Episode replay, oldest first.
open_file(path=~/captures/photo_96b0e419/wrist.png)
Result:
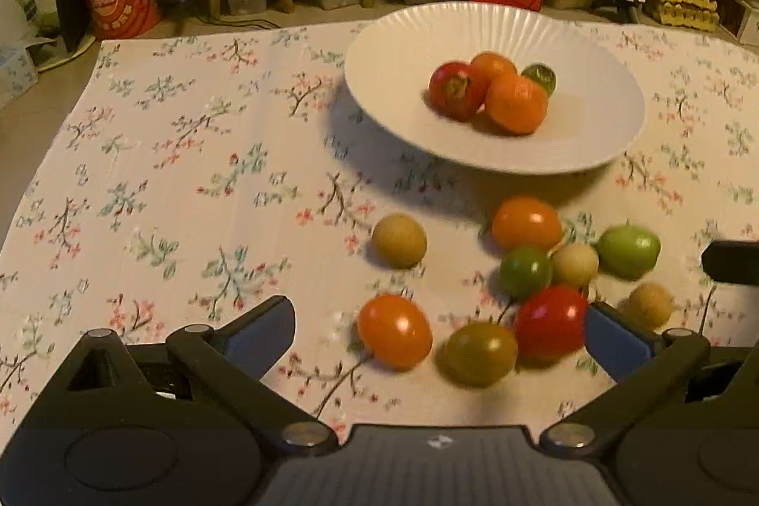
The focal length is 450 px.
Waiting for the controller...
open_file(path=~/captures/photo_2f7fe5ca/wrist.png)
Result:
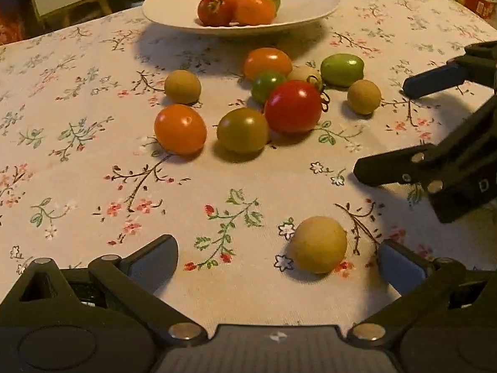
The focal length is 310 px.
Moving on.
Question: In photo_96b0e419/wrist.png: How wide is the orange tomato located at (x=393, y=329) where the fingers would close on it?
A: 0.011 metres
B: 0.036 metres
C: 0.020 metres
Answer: B

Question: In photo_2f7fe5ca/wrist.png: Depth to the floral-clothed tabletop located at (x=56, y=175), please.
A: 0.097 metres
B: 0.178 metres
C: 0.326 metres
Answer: B

